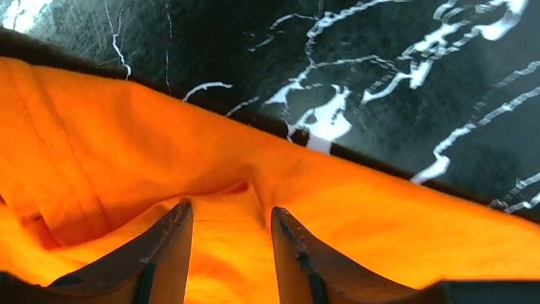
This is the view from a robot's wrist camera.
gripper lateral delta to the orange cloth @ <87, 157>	5 centimetres to the left
